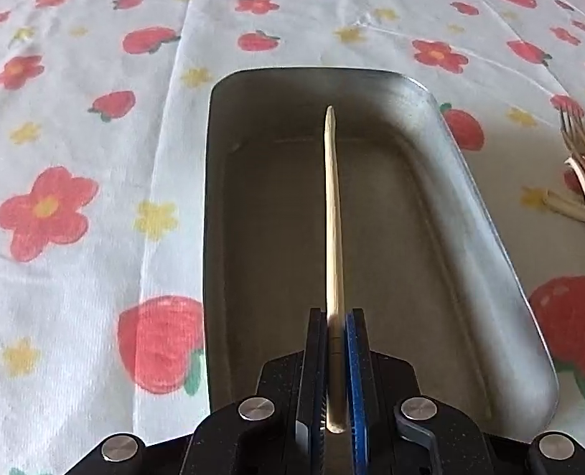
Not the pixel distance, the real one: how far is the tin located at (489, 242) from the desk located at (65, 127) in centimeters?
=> Approx. 28.1 centimetres
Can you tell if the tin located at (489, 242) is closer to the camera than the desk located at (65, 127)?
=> Yes
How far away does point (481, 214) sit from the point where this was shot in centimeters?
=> Approx. 18.5 centimetres
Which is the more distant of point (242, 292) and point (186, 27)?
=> Point (186, 27)
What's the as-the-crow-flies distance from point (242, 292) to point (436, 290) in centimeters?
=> Approx. 9.8 centimetres
